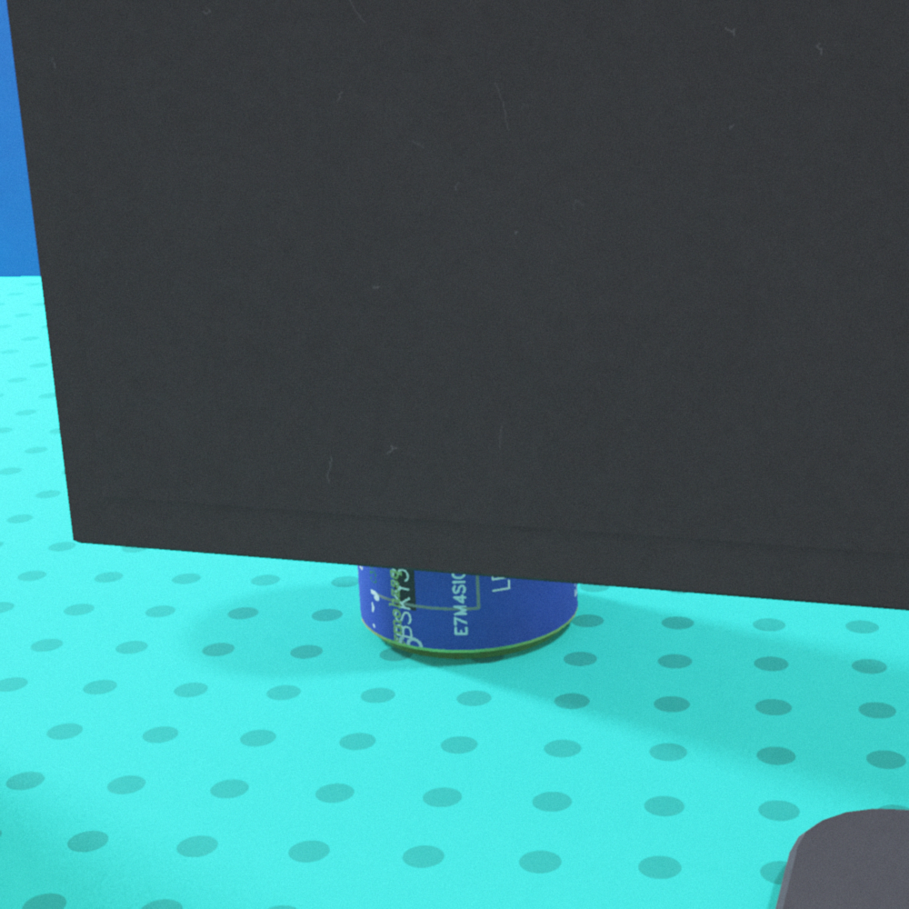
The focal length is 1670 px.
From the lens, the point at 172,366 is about 13.6 in away.
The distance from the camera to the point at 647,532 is 12.8 in.
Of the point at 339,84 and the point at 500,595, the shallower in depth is the point at 339,84.
